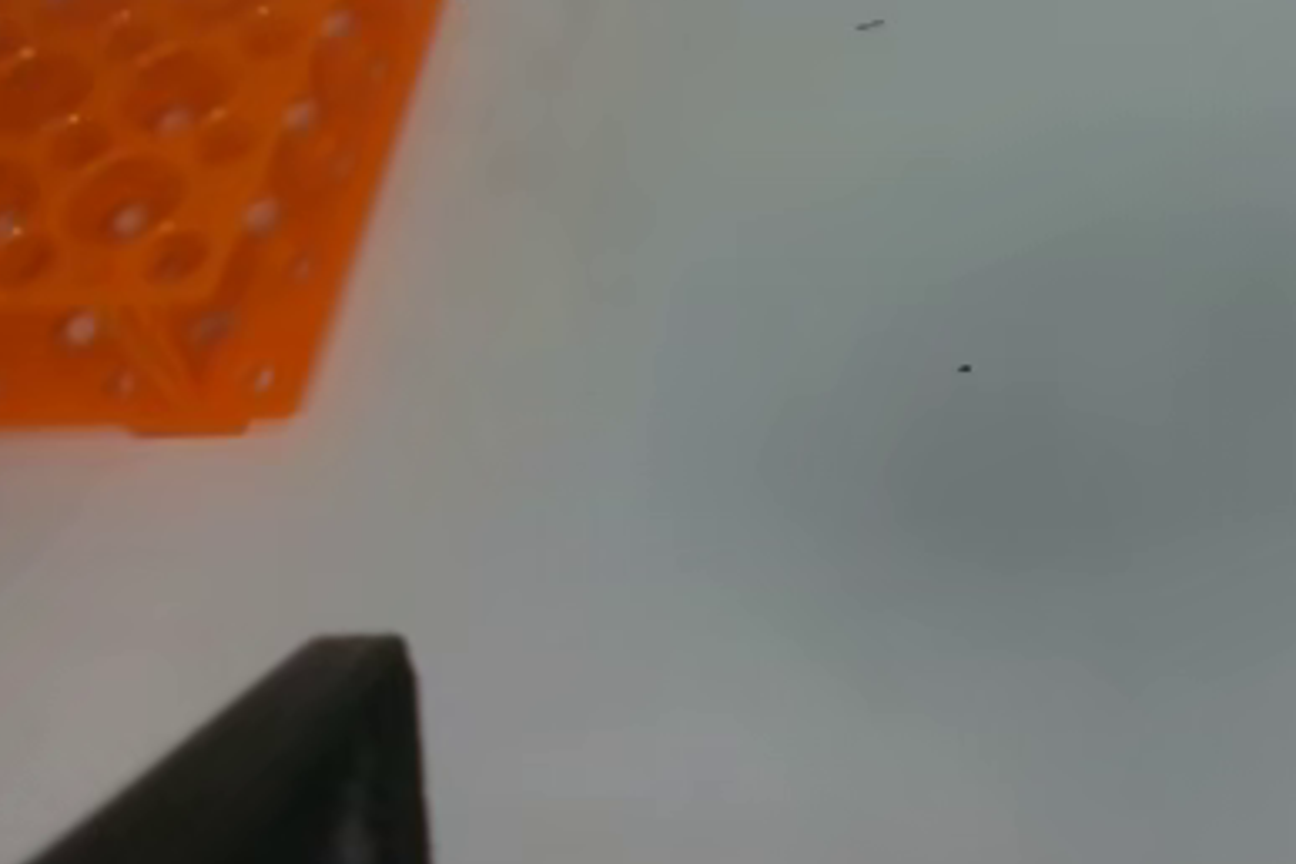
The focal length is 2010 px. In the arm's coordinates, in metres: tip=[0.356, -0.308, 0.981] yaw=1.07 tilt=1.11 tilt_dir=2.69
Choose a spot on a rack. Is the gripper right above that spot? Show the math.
Rack: pixel (82, 189)
Spot straight below the gripper: below the picture
Gap right in the picture ≈ -0.224 m
Gap up in the picture ≈ 0.263 m
Picture right, in the arm's axes = (cos(yaw), sin(yaw)) = (cos(1.07), sin(1.07)) = (0.480, 0.877)
Picture up, in the arm's axes = (-sin(yaw), cos(yaw)) = (-0.877, 0.480)
Move = gap right · picture right + gap up · picture up = -0.224 · (0.480, 0.877) + 0.263 · (-0.877, 0.480) = (-0.338, -0.070) m
Goal = tip + move = (0.356, -0.308) + (-0.338, -0.070) = (0.018, -0.378) m
Distance to move = √((-0.338)² + (-0.070)²) = 0.345 m
Lined up (within 0.02 m)? 0.345 ≥ 0.02, so no
